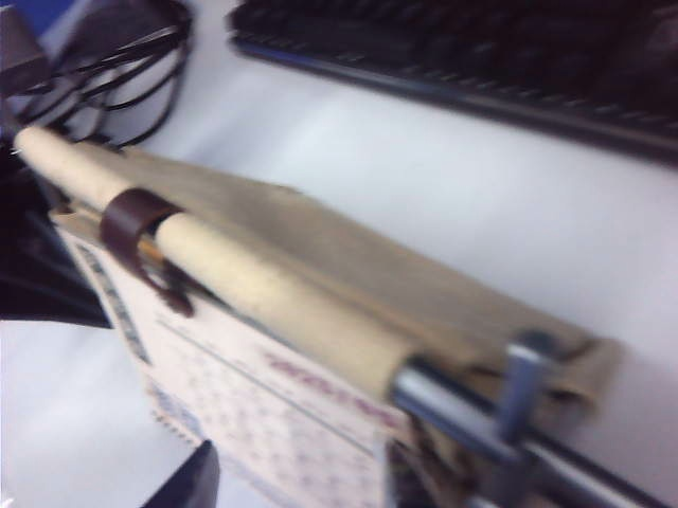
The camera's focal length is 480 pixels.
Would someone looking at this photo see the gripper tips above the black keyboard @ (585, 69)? No.
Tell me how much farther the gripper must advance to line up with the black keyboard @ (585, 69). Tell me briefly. Something like 0.179 m.
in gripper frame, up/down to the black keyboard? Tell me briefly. 0.036 m up in the tool frame.
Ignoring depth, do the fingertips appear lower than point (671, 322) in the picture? Yes.
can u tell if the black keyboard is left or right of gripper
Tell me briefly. Right!
